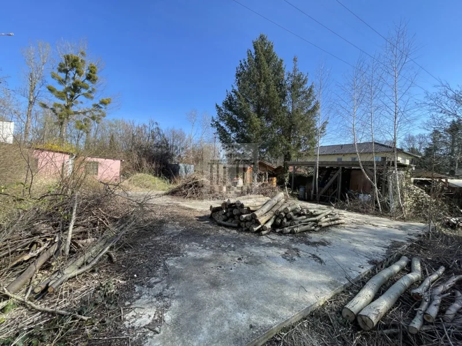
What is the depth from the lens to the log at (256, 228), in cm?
485.9
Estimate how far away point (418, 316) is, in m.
1.974
